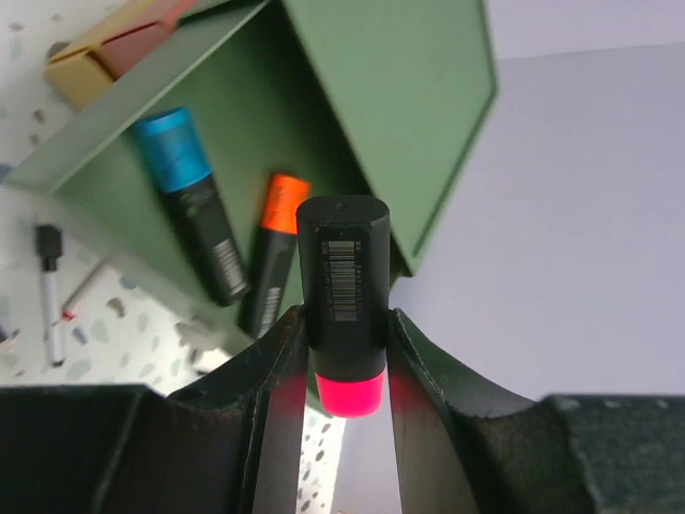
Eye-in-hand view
**Question:** Which of these two is further from the camera: the surface at (0,319), the surface at (466,356)?
**Answer:** The surface at (466,356).

**Question:** Which of these two is further from the camera: the surface at (443,118), the surface at (594,363)?
**Answer:** The surface at (594,363).

**Question:** Which of these two is further from the camera: the surface at (273,443), the surface at (417,70)?
**Answer:** The surface at (417,70).

**Question:** What's the depth to the surface at (185,220) (cm)? A rough figure will do. Say it as you would aloud.
**Answer:** Twenty-one centimetres.

**Question:** how far apart the surface at (443,118) and the surface at (185,220)
Answer in cm. A rough figure will do. Say it as you would aloud.
**Answer:** Nineteen centimetres.

